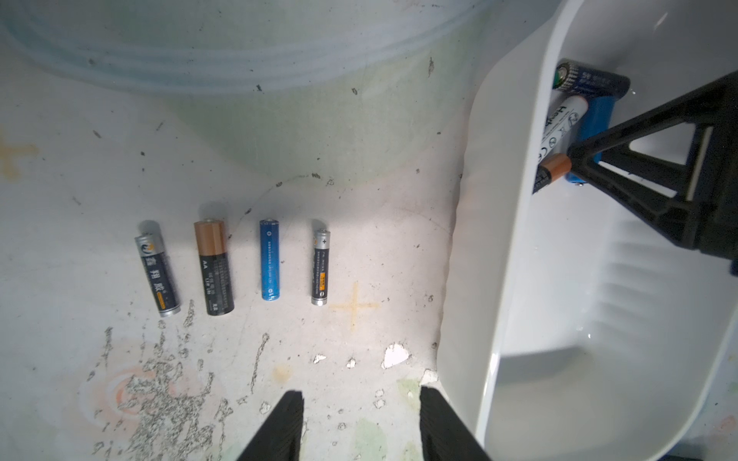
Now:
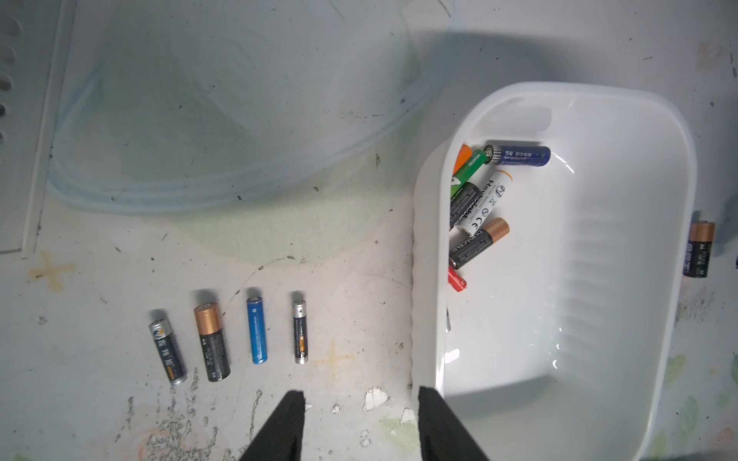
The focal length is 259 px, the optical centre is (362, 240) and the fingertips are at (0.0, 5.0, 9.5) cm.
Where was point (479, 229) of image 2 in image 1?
[537, 165]
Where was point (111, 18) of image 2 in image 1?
out of view
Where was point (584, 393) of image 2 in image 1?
[623, 366]
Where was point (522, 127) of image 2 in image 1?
[606, 45]
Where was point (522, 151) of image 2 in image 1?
[601, 76]
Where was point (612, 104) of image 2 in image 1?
out of view
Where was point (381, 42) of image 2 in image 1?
out of view
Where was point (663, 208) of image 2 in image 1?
out of view
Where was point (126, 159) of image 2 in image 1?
[111, 8]
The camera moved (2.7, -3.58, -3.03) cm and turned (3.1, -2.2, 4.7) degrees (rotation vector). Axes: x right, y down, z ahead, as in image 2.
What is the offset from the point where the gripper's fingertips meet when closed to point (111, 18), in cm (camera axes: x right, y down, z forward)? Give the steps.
In image 1: out of view, so can't triangulate
Estimated depth ≈ 14.5 cm
Right of the camera ≈ -14.1 cm
Down from the camera ≈ -11.7 cm
From the fingertips = (right, down, depth) - fingertips = (-14.1, -11.7, 14.5) - (0.0, 5.0, 9.5) = (-14.1, -16.7, 5.0) cm
Between the fingers? no
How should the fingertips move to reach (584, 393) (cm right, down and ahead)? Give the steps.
In image 1: (623, 366)
Lens distortion: small
Corrected for the turn = (623, 366) rotated by (-3.1, 2.2, -4.7) degrees = (662, 366)
Parallax in x = 662 - 584 = 78 px
Pixels from centre = 662 - 362 = 300 px
Depth = (focal length * move right - pixels from centre * move ahead) / parallax = (259 * 2.7 - 300 * (-3.03)) / 78 = (699.3 - (-909)) / 78 = 1608.3 / 78 = 20.6 cm
Right of the camera ≈ 17.8 cm
Down from the camera ≈ 11.4 cm
From the fingertips = (right, down, depth) - fingertips = (17.8, 11.4, 20.6) - (0.0, 5.0, 9.5) = (17.8, 6.4, 11.1) cm
Between the fingers? no
